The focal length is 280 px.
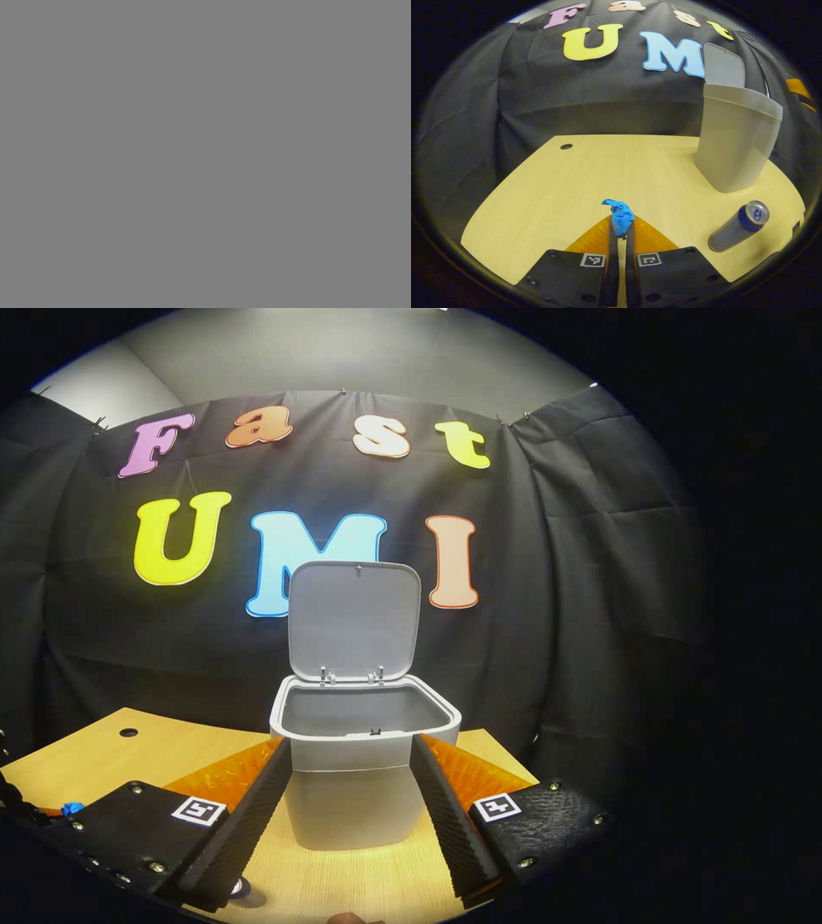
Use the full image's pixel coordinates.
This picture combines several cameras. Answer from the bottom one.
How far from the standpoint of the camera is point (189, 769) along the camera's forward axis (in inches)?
12.18

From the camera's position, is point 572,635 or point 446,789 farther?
point 572,635

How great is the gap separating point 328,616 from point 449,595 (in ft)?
1.47

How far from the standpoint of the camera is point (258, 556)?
22.70 inches

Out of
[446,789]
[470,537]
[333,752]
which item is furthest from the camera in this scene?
[470,537]

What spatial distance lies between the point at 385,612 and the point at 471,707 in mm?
557

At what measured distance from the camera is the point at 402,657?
43.0cm

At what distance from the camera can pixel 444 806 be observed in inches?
3.26

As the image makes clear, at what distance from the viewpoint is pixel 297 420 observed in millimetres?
593

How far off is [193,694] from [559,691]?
1117 millimetres

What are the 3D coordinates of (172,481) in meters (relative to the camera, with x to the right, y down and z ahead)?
(-0.639, -0.459, 0.458)

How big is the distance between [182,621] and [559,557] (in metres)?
1.16

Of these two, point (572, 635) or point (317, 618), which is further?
point (572, 635)

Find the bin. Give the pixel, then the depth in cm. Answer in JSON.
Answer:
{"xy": [359, 787], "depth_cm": 23.3}

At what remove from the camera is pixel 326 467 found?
63.1cm

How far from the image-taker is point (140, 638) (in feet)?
1.49

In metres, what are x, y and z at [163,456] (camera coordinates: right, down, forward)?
(-0.703, -0.584, 0.428)

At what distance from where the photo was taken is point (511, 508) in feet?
2.72
